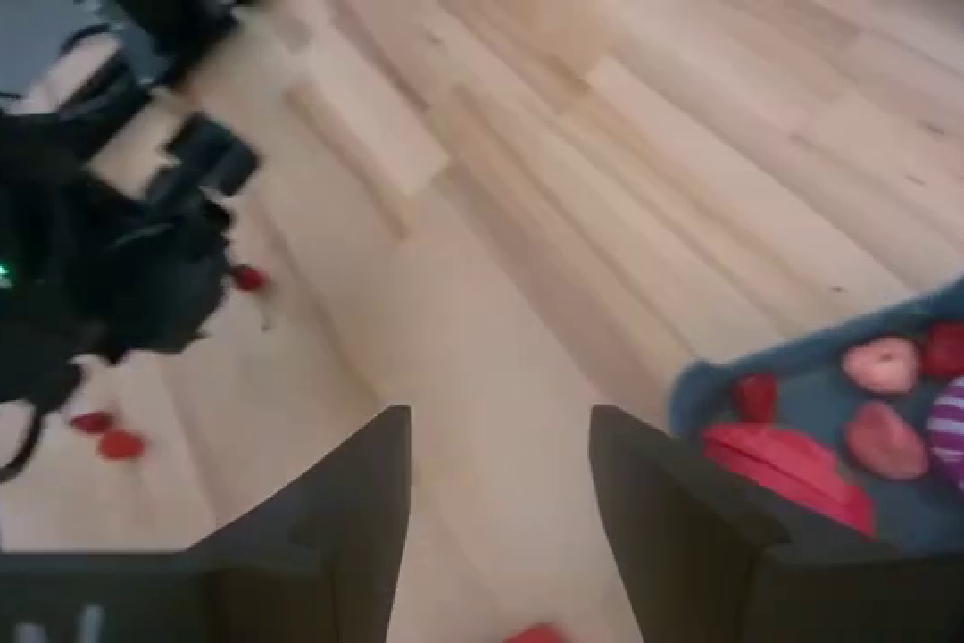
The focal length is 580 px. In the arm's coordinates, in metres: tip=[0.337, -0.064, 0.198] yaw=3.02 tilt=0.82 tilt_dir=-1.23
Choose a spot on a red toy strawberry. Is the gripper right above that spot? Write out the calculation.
Red toy strawberry: pixel (955, 347)
Spot straight below the gripper: (657, 496)
Gap right in the image: about 0.128 m
Gap up in the image: about 0.056 m
Image right, in the arm's axes = (cos(yaw), sin(yaw)) = (cos(3.02), sin(3.02)) = (-0.993, 0.121)
Image up, in the arm's axes = (-sin(yaw), cos(yaw)) = (-0.121, -0.993)
Move = gap right * image right + gap up * image up = 0.128 * (-0.993, 0.121) + 0.056 * (-0.121, -0.993) = (-0.134, -0.040) m
Goal = tip + move = (0.337, -0.064) + (-0.134, -0.040) = (0.203, -0.104) m
Length of the move = sqrt((-0.134)^2 + (-0.040)^2) = 0.140 m
Lined up (within 0.02 m)? 0.140 >= 0.02, so no
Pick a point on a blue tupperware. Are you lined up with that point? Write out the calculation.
Blue tupperware: pixel (929, 520)
Spot straight below the gripper: (657, 496)
Gap right in the image: about 0.106 m
Gap up in the image: about -0.012 m
Image right, in the arm's axes = (cos(yaw), sin(yaw)) = (cos(3.02), sin(3.02)) = (-0.993, 0.121)
Image up, in the arm's axes = (-sin(yaw), cos(yaw)) = (-0.121, -0.993)
Move = gap right * image right + gap up * image up = 0.106 * (-0.993, 0.121) + (-0.012) * (-0.121, -0.993) = (-0.104, 0.025) m
Goal = tip + move = (0.337, -0.064) + (-0.104, 0.025) = (0.233, -0.039) m
Length of the move = sqrt((-0.104)^2 + 0.025^2) = 0.107 m
Lined up (within 0.02 m)? 0.107 >= 0.02, so no
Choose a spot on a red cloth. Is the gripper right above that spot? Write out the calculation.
Red cloth: pixel (770, 454)
Spot straight below the gripper: (657, 496)
Gap right in the image: about 0.051 m
Gap up in the image: about 0.012 m
Image right, in the arm's axes = (cos(yaw), sin(yaw)) = (cos(3.02), sin(3.02)) = (-0.993, 0.121)
Image up, in the arm's axes = (-sin(yaw), cos(yaw)) = (-0.121, -0.993)
Move = gap right * image right + gap up * image up = 0.051 * (-0.993, 0.121) + 0.012 * (-0.121, -0.993) = (-0.052, -0.006) m
Goal = tip + move = (0.337, -0.064) + (-0.052, -0.006) = (0.285, -0.070) m
Length of the move = sqrt((-0.052)^2 + (-0.006)^2) = 0.052 m
Lined up (within 0.02 m)? 0.052 >= 0.02, so no
